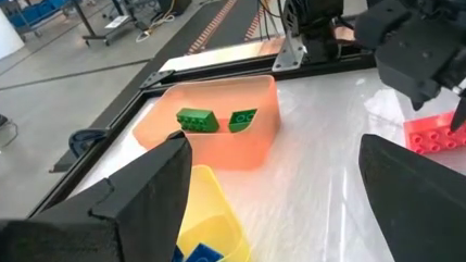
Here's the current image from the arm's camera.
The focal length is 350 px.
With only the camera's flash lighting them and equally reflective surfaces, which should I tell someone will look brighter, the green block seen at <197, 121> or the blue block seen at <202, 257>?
The blue block.
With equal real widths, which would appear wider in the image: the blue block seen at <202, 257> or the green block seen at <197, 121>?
The blue block.
